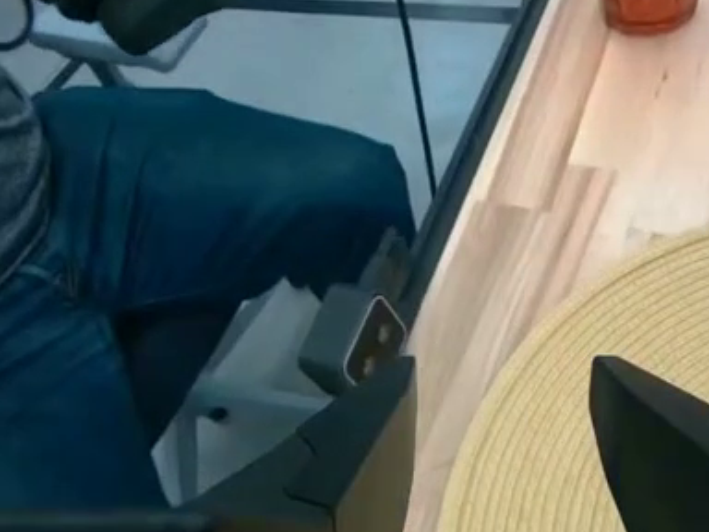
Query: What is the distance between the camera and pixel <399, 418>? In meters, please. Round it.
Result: I'd say 0.08 m.
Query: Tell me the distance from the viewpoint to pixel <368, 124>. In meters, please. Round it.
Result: Approximately 1.59 m.
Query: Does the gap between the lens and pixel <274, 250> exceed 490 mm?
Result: Yep.
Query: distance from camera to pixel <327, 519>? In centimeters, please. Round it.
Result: About 6 cm.
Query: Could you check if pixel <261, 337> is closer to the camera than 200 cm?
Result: Yep.
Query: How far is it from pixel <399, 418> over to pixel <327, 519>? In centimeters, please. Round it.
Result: Estimated: 3 cm.
